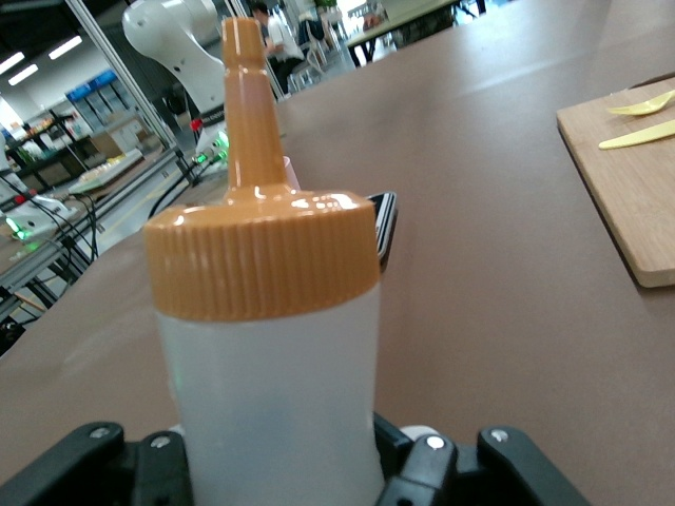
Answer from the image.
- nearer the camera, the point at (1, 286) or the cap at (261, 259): The cap at (261, 259)
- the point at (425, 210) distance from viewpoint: 49.1cm
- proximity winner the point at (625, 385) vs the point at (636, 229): The point at (625, 385)
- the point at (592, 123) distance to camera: 46.3cm
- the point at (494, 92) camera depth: 71.8cm
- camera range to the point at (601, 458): 21.3cm
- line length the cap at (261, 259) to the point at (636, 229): 33.7cm
